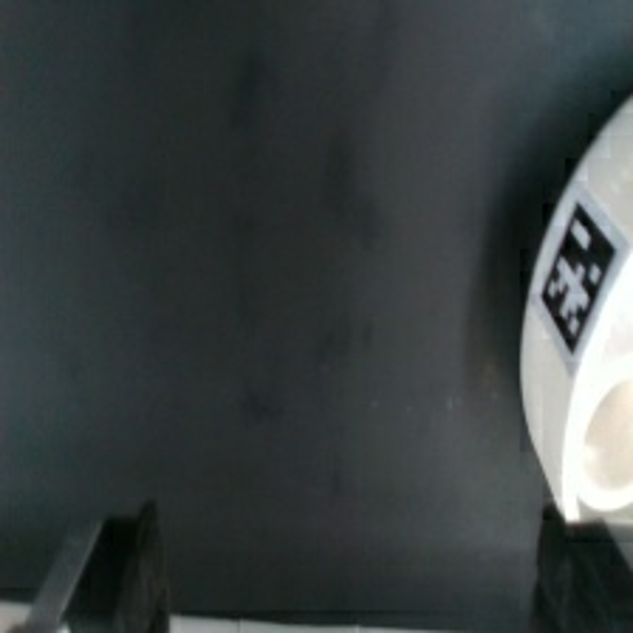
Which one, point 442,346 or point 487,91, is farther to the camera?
point 442,346

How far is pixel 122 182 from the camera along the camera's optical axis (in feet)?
0.44

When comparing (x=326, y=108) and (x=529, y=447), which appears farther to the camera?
(x=529, y=447)

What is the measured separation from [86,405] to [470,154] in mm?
137

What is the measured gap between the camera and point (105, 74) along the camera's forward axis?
4.99 inches

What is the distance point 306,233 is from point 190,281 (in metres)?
0.04

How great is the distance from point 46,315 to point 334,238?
9.5 centimetres

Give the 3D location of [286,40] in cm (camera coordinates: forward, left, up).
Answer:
(12.7, 1.0, 4.3)

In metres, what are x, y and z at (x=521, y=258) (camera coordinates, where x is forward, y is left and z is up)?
(0.149, -0.067, 0.010)

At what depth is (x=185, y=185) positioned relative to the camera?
13.6cm

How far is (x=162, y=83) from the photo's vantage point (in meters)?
0.13

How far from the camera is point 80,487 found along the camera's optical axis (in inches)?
6.50

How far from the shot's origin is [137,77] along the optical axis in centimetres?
12.7

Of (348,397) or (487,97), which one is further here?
(348,397)

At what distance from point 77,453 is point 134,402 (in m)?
0.03

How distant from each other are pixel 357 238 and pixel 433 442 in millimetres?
56

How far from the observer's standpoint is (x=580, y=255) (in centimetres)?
13.0

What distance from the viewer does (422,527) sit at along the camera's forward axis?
179 mm

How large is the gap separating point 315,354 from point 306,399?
0.036 feet

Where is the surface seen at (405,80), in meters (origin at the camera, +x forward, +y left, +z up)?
(0.132, -0.025, 0.038)

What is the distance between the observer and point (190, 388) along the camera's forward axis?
15.6 centimetres
